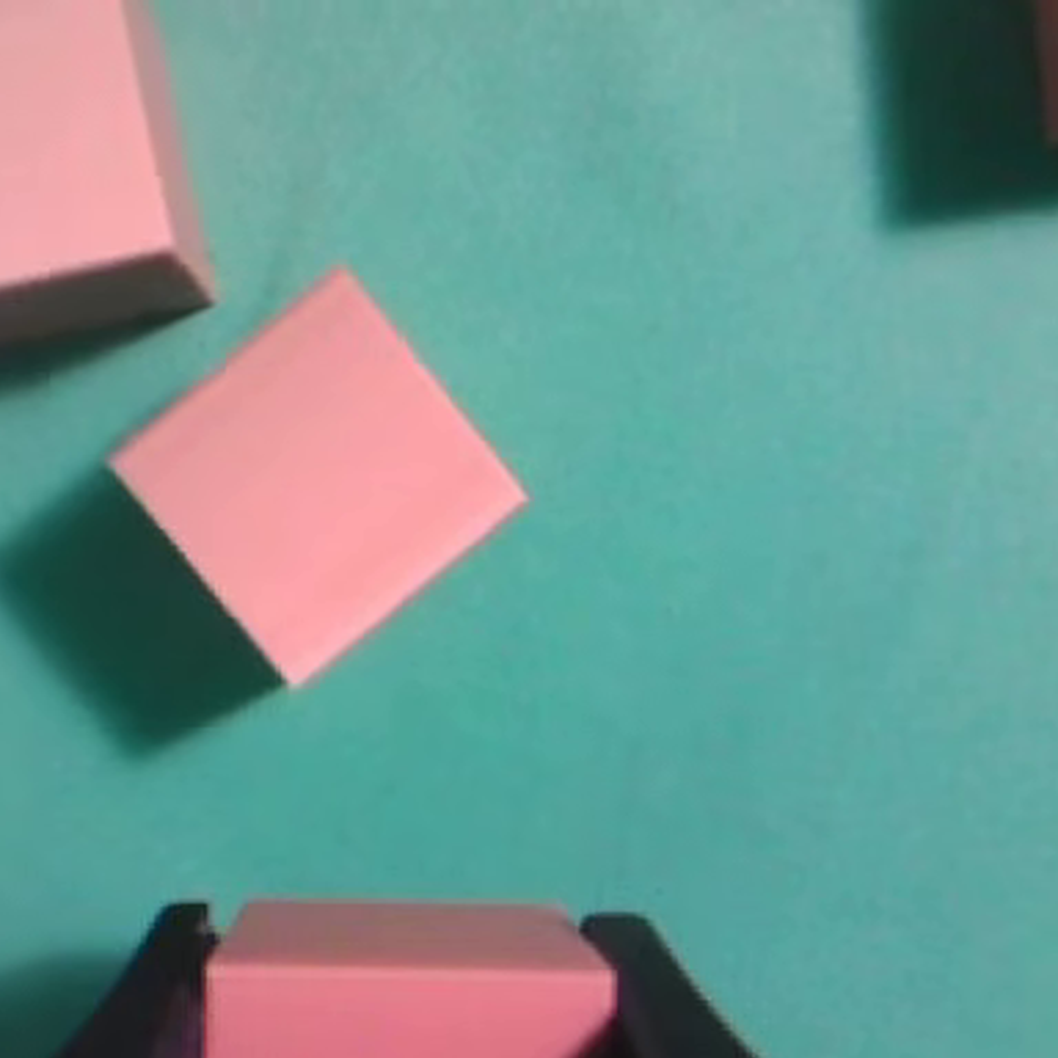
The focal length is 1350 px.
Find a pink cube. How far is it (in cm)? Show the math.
Position in the image: (320, 480)
Opposite edges: (201, 574), (436, 382)
Apparent span = sqrt((436 - 201)^2 + (574 - 382)^2) = 303 px
Real span: about 3.0 cm
Depth = focal length * real span / apparent span = 1350 * 3.0 / 303 = 13.4 cm
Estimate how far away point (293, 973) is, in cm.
9.6
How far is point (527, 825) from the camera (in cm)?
16.5
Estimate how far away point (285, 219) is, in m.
0.162
